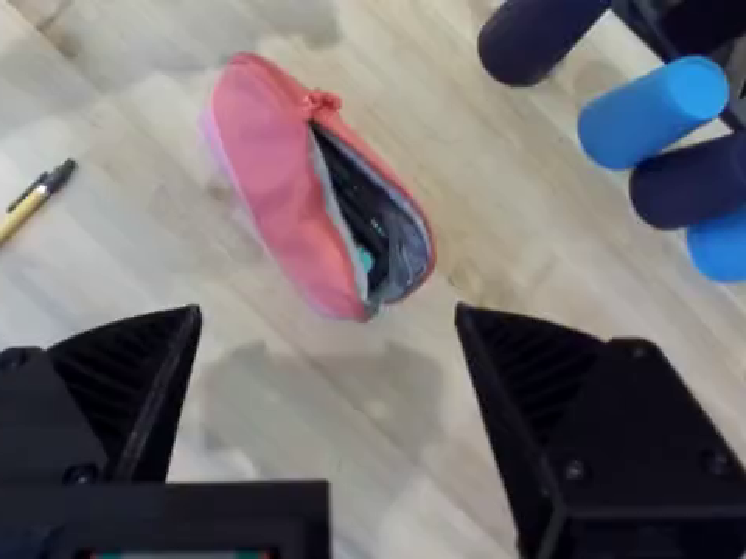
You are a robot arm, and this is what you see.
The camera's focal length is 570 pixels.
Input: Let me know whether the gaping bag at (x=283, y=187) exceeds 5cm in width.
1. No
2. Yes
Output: 2. Yes
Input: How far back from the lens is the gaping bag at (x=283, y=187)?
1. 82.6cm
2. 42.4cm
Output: 2. 42.4cm
